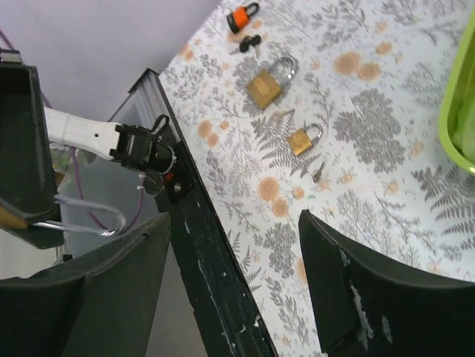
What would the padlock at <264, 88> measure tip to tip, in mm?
102 millimetres
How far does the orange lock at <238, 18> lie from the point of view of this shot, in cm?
60.8 centimetres
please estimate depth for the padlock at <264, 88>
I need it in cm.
53.0 centimetres
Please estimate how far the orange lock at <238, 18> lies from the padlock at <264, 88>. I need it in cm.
19.5 centimetres
